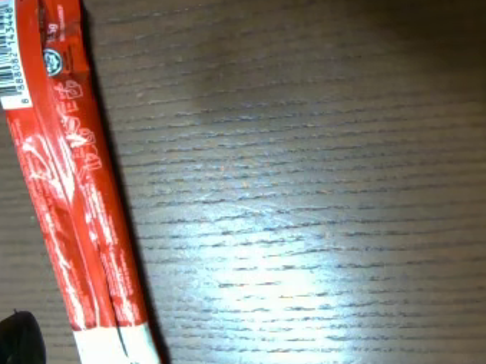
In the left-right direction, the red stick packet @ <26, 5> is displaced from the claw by 7.0 cm to the left.
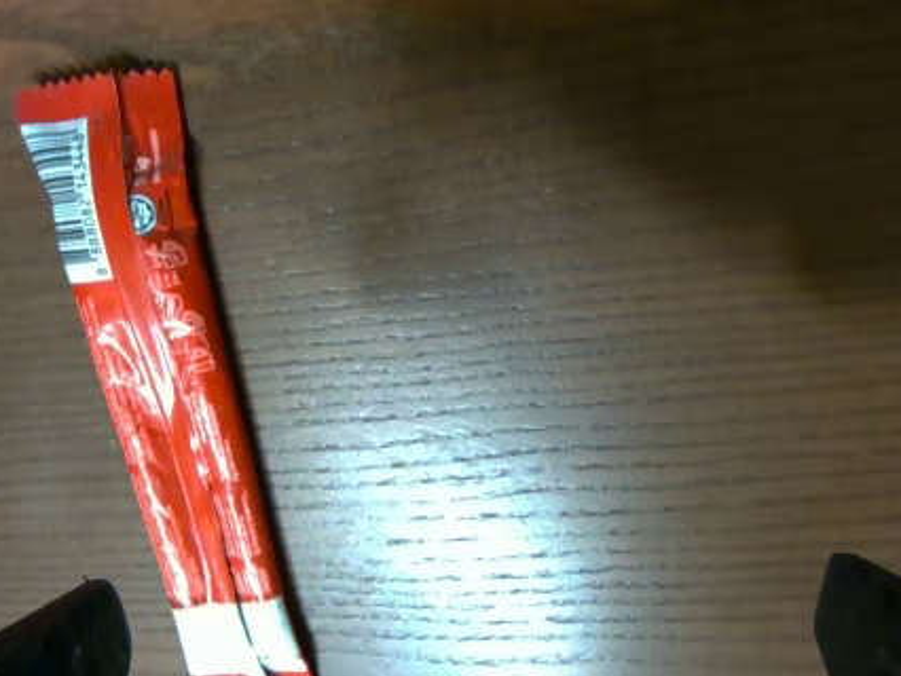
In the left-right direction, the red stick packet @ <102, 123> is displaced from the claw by 7.1 cm to the left.
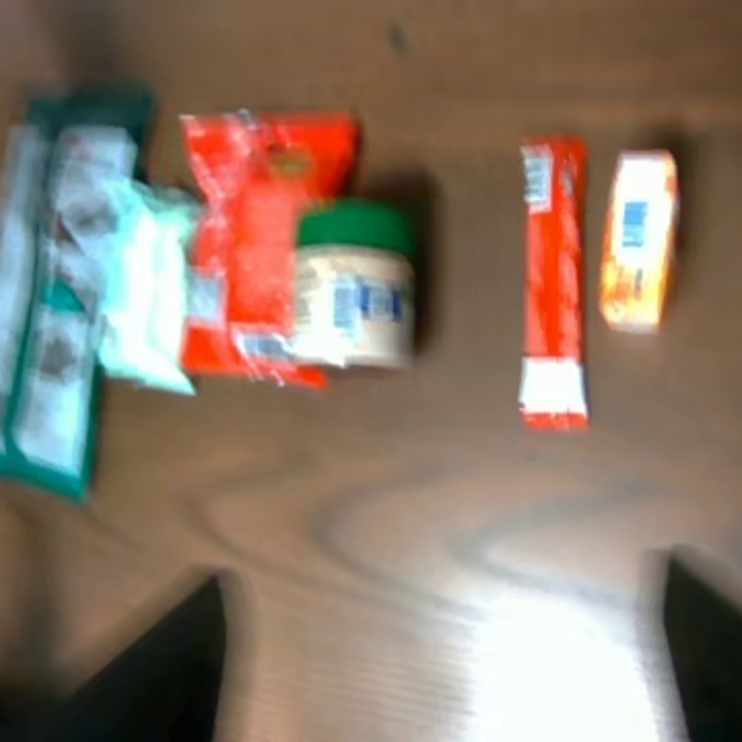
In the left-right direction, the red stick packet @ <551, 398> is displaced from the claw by 6.3 cm to the right.
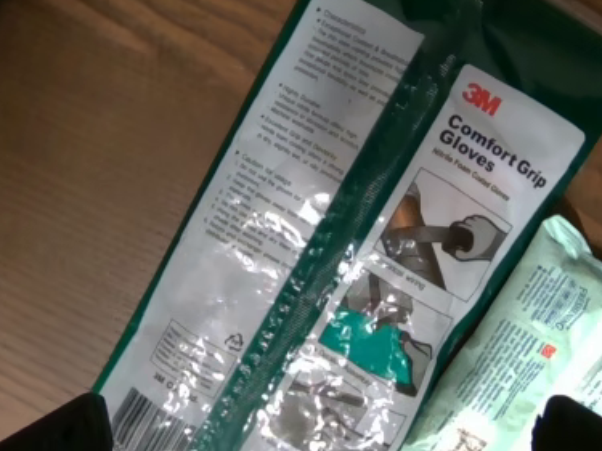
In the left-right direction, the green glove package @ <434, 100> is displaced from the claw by 4.7 cm to the right.
